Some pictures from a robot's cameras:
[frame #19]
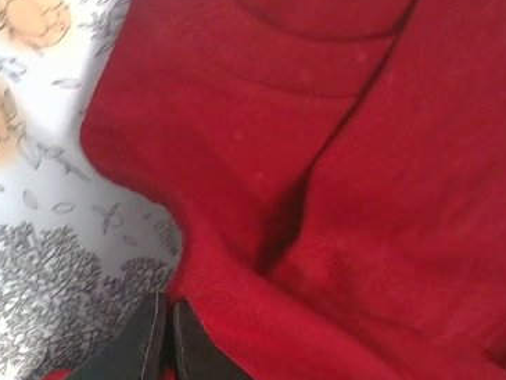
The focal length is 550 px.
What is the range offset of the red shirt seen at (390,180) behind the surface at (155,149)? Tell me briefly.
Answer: About 4.5 cm further away.
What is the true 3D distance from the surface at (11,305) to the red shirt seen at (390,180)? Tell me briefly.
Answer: About 16.1 cm.
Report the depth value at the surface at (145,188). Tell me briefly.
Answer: Maybe 18.8 cm.
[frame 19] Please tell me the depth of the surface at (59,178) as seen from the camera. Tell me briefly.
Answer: Around 18.5 cm.
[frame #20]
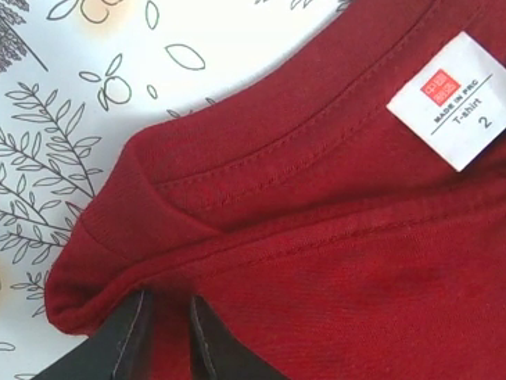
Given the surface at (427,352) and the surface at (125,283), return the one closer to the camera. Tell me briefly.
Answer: It's the surface at (125,283).
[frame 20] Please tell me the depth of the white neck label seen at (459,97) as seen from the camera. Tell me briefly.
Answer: I'd estimate 14.9 cm.
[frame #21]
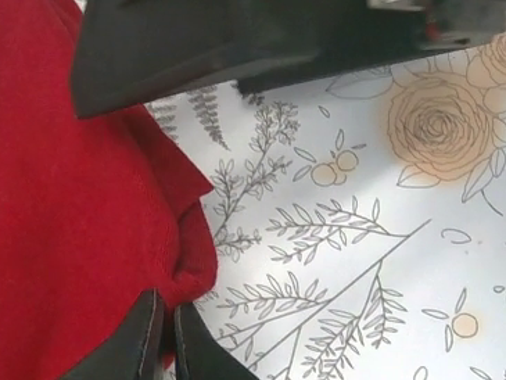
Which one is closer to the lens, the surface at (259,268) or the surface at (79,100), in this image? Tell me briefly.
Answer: Should be the surface at (79,100).
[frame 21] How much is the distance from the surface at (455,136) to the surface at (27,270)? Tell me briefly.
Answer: Looks like 17.1 cm.
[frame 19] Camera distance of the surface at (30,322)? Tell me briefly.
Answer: About 20.4 cm.
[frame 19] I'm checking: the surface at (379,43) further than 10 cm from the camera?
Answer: Yes.
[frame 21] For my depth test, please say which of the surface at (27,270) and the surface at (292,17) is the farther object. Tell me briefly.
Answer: The surface at (27,270).
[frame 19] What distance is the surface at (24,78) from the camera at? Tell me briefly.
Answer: 16.8 cm, roughly.
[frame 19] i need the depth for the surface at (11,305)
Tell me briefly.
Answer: Approximately 19.8 cm.
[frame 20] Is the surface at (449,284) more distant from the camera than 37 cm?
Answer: No.
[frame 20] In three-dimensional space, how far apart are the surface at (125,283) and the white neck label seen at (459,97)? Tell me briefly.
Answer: About 9.8 cm, straight-line.
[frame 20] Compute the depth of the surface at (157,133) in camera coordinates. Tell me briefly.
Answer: Looks like 13.6 cm.
